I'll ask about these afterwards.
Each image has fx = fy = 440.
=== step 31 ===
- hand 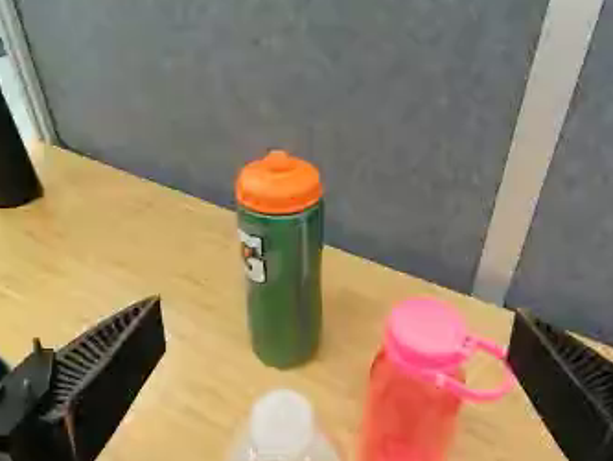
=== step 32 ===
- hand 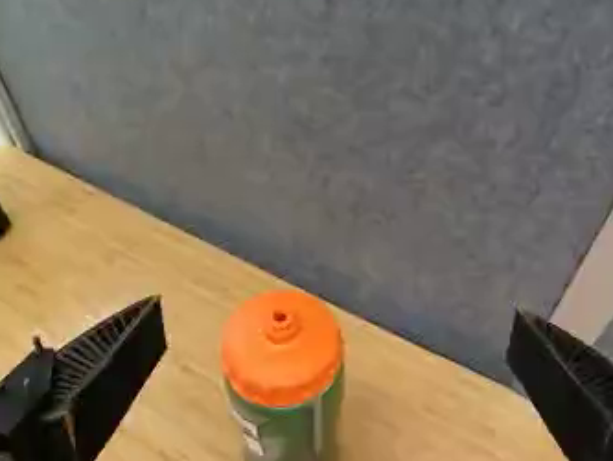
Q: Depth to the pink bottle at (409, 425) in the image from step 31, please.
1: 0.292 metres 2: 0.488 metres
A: 1
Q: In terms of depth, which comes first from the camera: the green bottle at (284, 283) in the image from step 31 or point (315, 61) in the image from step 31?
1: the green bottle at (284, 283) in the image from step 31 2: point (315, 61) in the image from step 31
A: 1
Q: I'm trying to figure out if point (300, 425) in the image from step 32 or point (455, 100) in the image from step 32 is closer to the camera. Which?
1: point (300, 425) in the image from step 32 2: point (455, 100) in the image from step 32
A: 1
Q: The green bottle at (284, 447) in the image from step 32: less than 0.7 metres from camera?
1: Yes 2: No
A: 1
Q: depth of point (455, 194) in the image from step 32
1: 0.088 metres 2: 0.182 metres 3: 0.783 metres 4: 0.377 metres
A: 4
